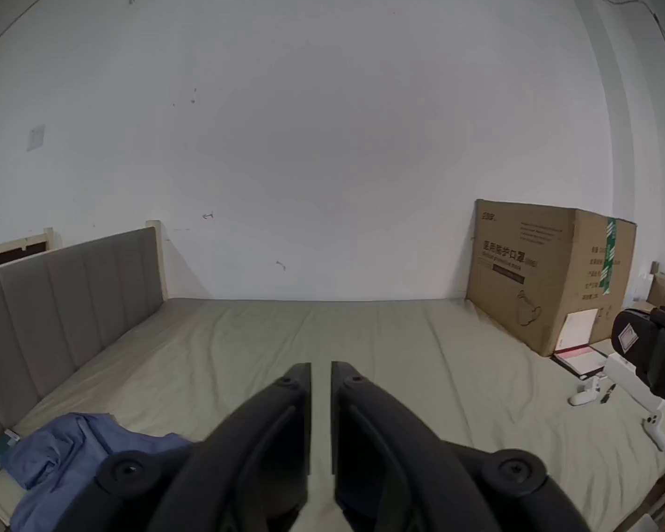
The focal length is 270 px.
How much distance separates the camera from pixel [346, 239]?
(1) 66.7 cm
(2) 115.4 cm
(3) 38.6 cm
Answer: (2) 115.4 cm
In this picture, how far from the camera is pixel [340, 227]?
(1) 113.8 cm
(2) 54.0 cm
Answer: (1) 113.8 cm
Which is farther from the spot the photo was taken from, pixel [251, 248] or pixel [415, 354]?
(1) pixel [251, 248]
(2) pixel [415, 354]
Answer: (1) pixel [251, 248]
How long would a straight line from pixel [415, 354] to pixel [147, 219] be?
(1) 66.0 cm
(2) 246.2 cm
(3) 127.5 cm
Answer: (3) 127.5 cm
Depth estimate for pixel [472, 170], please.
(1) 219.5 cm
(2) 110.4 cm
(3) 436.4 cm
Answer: (2) 110.4 cm
